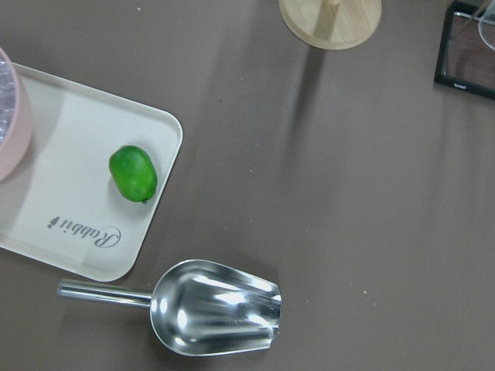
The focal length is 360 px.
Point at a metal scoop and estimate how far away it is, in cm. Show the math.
Location: (212, 308)
Endpoints: (169, 270), (169, 348)
Apparent size = 348 − 270 = 78 px
True size ≈ 7.8 cm
Depth = focal length × true size / apparent size = 360 × 7.8 / 78 = 36.0 cm
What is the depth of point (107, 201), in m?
0.44
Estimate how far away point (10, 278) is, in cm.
41.4
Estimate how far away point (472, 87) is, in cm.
50.0
